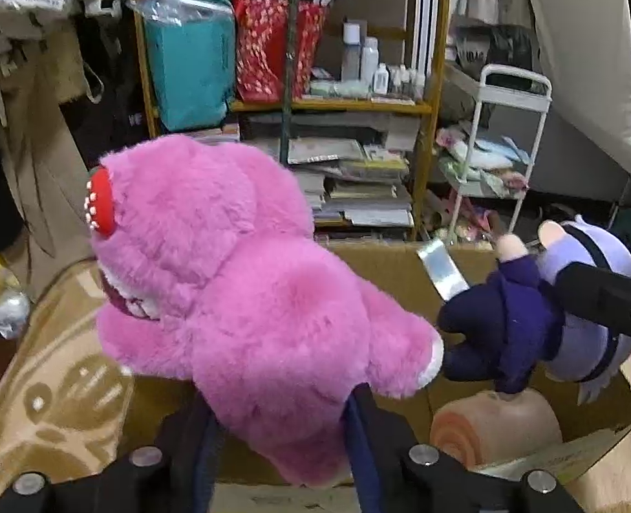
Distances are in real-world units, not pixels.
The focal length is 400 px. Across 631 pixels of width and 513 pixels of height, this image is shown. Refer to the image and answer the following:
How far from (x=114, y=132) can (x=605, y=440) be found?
1079 millimetres

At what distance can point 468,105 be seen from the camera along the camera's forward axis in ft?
3.202

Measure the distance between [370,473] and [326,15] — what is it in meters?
0.931

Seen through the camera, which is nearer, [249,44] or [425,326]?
[425,326]

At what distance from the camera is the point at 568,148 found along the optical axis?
1.247 metres

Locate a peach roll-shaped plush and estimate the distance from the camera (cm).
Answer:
(494, 426), 17.4 cm

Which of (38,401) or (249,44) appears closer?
(38,401)

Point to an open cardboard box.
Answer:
[605, 426]

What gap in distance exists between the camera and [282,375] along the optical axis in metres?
0.087

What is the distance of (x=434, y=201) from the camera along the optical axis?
3.808ft

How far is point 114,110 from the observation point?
0.874 metres

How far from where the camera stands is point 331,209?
1063mm

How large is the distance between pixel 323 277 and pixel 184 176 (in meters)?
0.042

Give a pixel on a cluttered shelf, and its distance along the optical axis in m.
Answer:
(341, 70), 0.924 m

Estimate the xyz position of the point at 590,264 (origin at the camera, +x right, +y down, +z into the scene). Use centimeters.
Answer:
(10.7, 0.1, 12.8)

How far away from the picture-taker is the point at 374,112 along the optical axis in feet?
3.141

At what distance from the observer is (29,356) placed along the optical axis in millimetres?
308

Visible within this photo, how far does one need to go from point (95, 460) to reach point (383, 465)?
0.252 meters

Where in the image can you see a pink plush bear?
(242, 297)

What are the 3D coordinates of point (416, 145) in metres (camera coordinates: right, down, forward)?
(0.274, -0.299, 1.031)

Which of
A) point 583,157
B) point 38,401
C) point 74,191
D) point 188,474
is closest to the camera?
point 188,474
